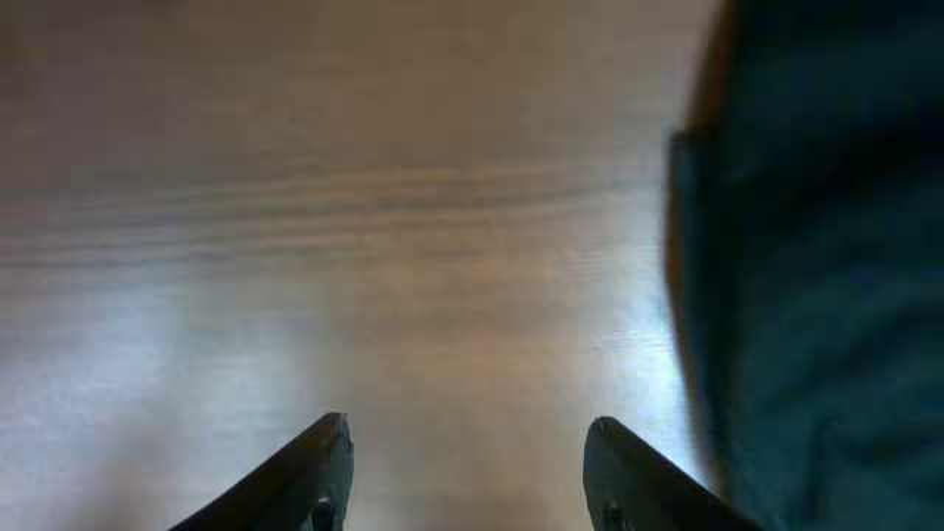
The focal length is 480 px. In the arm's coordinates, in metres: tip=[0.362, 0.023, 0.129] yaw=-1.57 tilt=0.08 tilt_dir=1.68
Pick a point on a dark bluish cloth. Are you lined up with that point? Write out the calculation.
Dark bluish cloth: at (826, 266)
Spot straight below the gripper: (492, 212)
Gap right in the picture ~ 0.125 m
Gap up in the picture ~ -0.003 m
Picture right, in the arm's axes = (cos(yaw), sin(yaw)) = (cos(-1.57), sin(-1.57)) = (0.001, -1.000)
Picture up, in the arm's axes = (-sin(yaw), cos(yaw)) = (1.000, 0.001)
Move = gap right * picture right + gap up * picture up = 0.125 * (0.001, -1.000) + (-0.003) * (1.000, 0.001) = (-0.003, -0.125) m
New position = tip + move = (0.362, 0.023) + (-0.003, -0.125) = (0.359, -0.102) m
Distance to move = sqrt((-0.003)**2 + (-0.125)**2) = 0.125 m
Lined up (within 0.02 m)? 0.125 >= 0.02, so no
